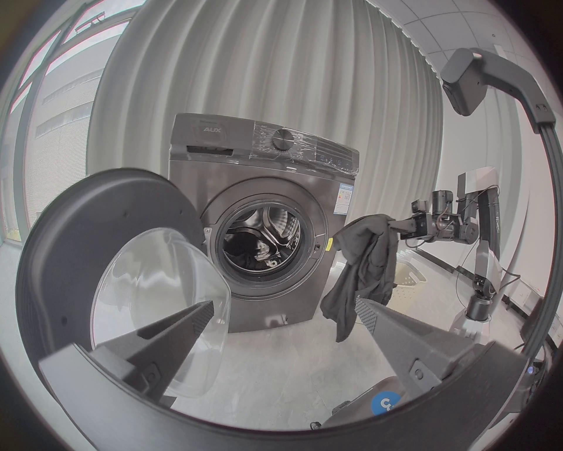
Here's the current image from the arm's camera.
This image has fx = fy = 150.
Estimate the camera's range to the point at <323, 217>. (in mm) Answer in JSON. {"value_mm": 518}
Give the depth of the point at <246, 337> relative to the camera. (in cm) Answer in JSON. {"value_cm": 59.9}
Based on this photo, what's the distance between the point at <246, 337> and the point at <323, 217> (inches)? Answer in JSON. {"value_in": 24.9}
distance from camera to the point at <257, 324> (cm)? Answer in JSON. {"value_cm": 61.4}
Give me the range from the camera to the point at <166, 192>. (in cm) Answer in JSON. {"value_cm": 20.2}
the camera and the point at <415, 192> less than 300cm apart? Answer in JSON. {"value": true}
